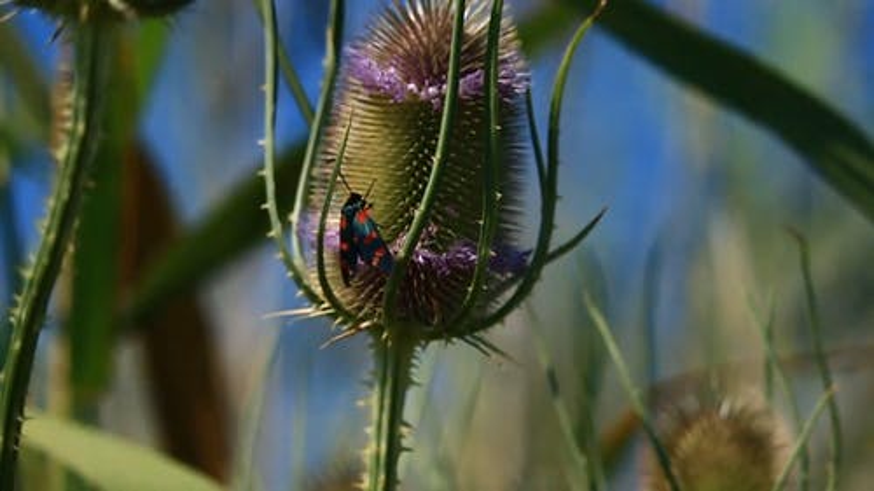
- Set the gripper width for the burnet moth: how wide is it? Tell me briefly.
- The burnet moth measures 0.8 cm across.
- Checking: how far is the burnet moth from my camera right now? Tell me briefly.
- Looking through the camera, the burnet moth is about 43.0 cm away.
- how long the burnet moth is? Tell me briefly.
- Based on the photo, the length of the burnet moth is estimated at 2.2 cm.
